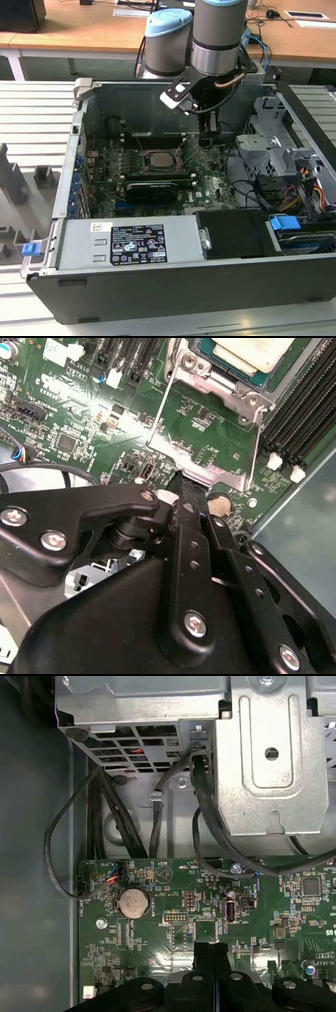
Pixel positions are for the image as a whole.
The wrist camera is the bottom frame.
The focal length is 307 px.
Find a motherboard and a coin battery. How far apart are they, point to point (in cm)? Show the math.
Motherboard: pixel (179, 918), depth ≈ 21.2 cm
Coin battery: pixel (133, 900), depth ≈ 20.7 cm
Offset in the image plane ≈ 3.3 cm
Depth offset = 21.2 - 20.7 = 0.5 cm
Distance = sqrt(offset in the image plane^2 + depth offset^2) = sqrt(3.3^2 + 0.5^2) = 3.3 cm
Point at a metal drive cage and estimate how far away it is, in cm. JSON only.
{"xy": [269, 741], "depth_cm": 13.5}
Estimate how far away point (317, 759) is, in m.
0.13
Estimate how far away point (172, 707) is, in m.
0.14
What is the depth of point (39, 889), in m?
0.17
